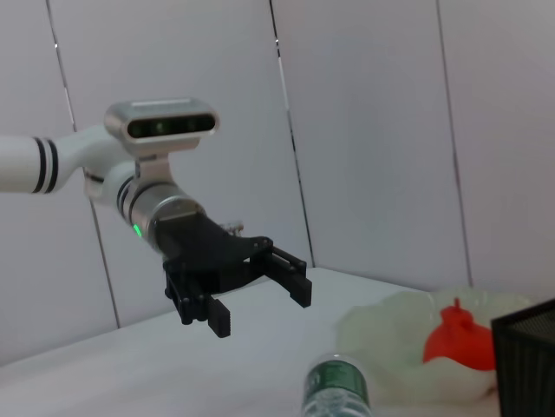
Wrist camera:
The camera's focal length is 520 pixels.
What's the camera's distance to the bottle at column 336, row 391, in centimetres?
43.6 centimetres.
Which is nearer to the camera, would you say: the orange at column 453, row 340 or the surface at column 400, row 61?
The orange at column 453, row 340.
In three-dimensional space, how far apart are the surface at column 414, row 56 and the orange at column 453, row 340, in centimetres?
42.7 centimetres.
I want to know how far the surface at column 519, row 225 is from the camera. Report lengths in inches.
26.5 inches.
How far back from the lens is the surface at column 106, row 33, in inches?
35.1 inches.
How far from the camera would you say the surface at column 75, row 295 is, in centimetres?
90.2 centimetres.
